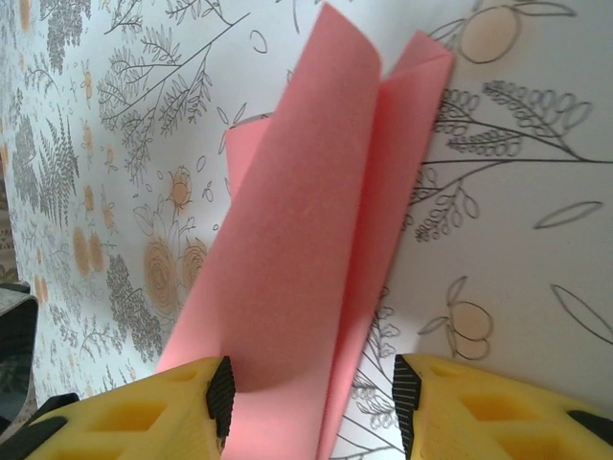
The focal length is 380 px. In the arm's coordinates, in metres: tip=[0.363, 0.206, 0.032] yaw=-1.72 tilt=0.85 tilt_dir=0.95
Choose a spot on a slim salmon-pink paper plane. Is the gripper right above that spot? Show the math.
Slim salmon-pink paper plane: at (282, 301)
Where the gripper would land: (355, 352)
Error right in the picture ≈ -0.012 m
Error up in the picture ≈ 0.016 m
Picture right, in the arm's axes = (cos(yaw), sin(yaw)) = (cos(-1.72), sin(-1.72)) = (-0.149, -0.989)
Picture up, in the arm's axes = (-sin(yaw), cos(yaw)) = (0.989, -0.149)
Move = error right × picture right + error up × picture up = -0.012 × (-0.149, -0.989) + 0.016 × (0.989, -0.149) = (0.018, 0.009) m
Target = tip + move = (0.363, 0.206) + (0.018, 0.009) = (0.381, 0.215) m
Length of the move = √(0.018² + 0.009²) = 0.02012 m
Lined up (within 0.02 m)? 0.02012 ≥ 0.02, so no
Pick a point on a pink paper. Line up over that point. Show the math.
Pink paper: at (409, 95)
Where the gripper would land: (355, 352)
Error right in the picture ≈ 0.017 m
Error up in the picture ≈ 0.067 m
Picture right, in the arm's axes = (cos(yaw), sin(yaw)) = (cos(-1.72), sin(-1.72)) = (-0.149, -0.989)
Picture up, in the arm's axes = (-sin(yaw), cos(yaw)) = (0.989, -0.149)
Move = error right × picture right + error up × picture up = 0.017 × (-0.149, -0.989) + 0.067 × (0.989, -0.149) = (0.064, -0.027) m
Target = tip + move = (0.363, 0.206) + (0.064, -0.027) = (0.427, 0.179) m
Length of the move = √(0.064² + (-0.027)²) = 0.069 m
Already lined up (within 0.02 m)? 0.069 ≥ 0.02, so no
